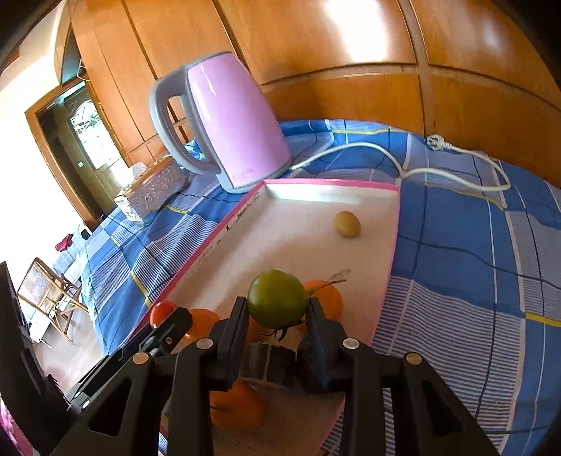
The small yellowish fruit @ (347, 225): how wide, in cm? 2.7 cm.
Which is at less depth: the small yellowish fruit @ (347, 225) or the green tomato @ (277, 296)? The green tomato.
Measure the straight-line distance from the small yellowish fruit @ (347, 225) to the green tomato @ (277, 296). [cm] 12.7 cm.
